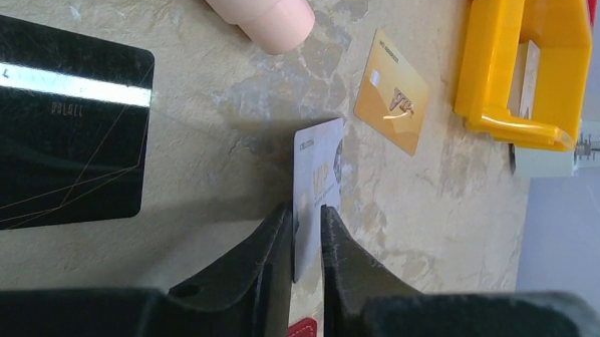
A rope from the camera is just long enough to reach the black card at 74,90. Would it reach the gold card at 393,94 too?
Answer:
no
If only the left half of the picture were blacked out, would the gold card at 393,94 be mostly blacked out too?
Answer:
no
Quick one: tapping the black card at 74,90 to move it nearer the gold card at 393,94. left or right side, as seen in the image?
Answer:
left
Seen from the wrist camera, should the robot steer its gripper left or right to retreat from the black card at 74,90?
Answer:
right
